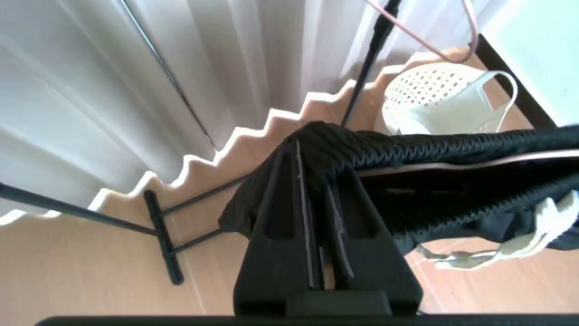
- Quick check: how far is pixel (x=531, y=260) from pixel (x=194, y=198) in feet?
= 4.7
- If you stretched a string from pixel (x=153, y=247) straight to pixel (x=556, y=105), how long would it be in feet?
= 6.2
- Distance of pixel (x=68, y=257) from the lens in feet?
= 4.0
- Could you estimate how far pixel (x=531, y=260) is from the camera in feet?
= 4.0
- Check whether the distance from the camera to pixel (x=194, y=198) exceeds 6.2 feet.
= no
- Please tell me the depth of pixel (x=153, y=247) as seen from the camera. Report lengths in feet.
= 4.1
